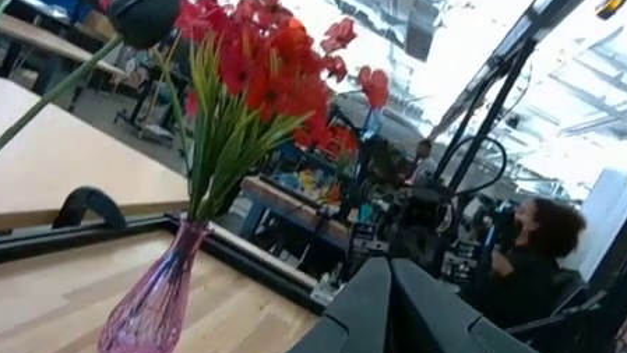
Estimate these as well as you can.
Estimate the distance from the camera to point <239, 261>. Answer in meters. Digits only.
0.79
Estimate the distance from the camera to point <344, 236>. Answer in meters. Digits only.
1.78
Estimate the distance from the camera to point <57, 4>. Answer in meters. Digits only.
4.13
Estimate the distance from the camera to point <145, 342>. Answer in meters. Digits only.
0.42
Estimate the distance from the camera to point <285, 196>. Answer in meters. Digits only.
1.91
Estimate the distance from the camera to point <383, 14>. Answer in meters. Digits only.
4.72
Could you estimate how far point <4, 310> is from the camera, in meters? Digits only.
0.42
Measure how far point <57, 4> and point <344, 236> are from each other. Answer in meters. Digits only.
3.70
